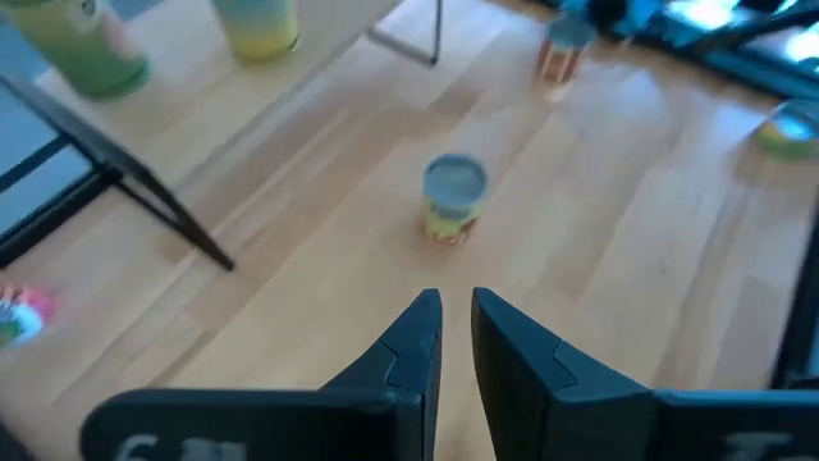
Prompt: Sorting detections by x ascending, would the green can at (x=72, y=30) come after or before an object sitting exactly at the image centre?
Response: before

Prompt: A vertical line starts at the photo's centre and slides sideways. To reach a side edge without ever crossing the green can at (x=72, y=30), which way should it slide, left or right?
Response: right

